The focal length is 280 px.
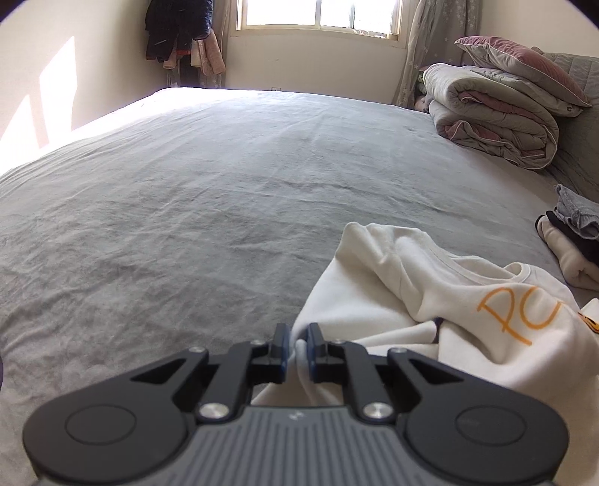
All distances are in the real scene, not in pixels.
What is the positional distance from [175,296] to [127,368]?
8.2cm

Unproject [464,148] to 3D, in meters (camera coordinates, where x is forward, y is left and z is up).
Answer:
(0.733, -0.550, 0.374)

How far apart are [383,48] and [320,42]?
53.3 cm

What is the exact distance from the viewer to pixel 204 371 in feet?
0.282

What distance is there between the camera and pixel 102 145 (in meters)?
0.600

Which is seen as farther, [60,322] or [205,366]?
[60,322]

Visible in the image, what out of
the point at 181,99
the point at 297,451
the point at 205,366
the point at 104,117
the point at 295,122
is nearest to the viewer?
the point at 297,451

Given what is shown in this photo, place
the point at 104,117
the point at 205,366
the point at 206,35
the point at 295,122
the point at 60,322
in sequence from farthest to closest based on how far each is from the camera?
1. the point at 206,35
2. the point at 104,117
3. the point at 295,122
4. the point at 60,322
5. the point at 205,366

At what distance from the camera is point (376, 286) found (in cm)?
23.8

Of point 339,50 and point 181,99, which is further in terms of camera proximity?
point 339,50

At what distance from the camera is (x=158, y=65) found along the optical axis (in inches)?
71.13

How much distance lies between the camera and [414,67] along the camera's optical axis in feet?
5.352

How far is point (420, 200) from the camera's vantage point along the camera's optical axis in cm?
41.7

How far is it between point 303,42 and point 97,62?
5.405ft

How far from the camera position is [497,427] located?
0.149 ft

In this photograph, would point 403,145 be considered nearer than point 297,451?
No

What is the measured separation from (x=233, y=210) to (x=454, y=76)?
37.00 inches

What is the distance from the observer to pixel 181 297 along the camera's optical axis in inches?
9.47

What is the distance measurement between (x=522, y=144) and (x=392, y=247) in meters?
0.936

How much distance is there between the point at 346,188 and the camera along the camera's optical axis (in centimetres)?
42.3

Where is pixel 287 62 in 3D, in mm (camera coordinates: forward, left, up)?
(1941, 66, 1719)

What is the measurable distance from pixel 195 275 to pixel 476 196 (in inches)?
20.24

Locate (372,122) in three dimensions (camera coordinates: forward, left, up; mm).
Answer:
(814, -253, 463)
